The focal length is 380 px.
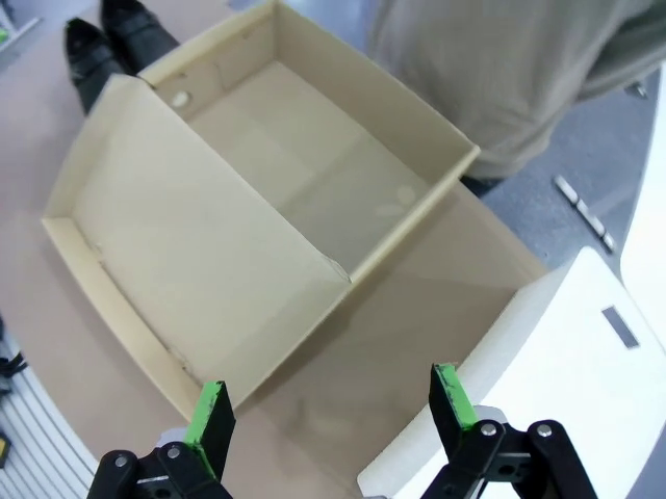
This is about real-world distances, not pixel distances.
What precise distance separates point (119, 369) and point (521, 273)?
0.50 meters

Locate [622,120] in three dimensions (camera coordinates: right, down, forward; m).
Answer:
(1.337, -0.641, 1.257)

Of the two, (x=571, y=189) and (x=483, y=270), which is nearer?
(x=483, y=270)

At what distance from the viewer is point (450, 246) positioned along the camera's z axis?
41.8 cm

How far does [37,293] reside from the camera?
44.7 centimetres

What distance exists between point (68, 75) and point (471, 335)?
0.83m

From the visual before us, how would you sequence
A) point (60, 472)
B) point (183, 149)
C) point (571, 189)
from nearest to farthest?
point (183, 149) < point (60, 472) < point (571, 189)

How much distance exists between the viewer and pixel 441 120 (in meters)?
0.37

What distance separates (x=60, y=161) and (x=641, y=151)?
1996 millimetres

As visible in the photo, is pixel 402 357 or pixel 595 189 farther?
pixel 595 189

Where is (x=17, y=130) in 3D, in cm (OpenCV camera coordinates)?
(-61.9, -26.2, 54.2)

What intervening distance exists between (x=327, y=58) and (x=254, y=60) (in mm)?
114

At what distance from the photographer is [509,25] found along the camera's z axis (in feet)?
0.92

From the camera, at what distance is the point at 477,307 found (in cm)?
40.0

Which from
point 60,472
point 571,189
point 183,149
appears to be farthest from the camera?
point 571,189

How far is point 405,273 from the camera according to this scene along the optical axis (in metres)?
0.41

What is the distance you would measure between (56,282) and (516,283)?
610 mm

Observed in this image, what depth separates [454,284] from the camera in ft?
1.34

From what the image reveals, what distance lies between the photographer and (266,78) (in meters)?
0.50

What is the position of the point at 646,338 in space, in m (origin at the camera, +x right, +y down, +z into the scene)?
(0.324, 0.078, 0.281)

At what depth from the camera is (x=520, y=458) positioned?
8.4 cm

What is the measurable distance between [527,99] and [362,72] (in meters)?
0.19
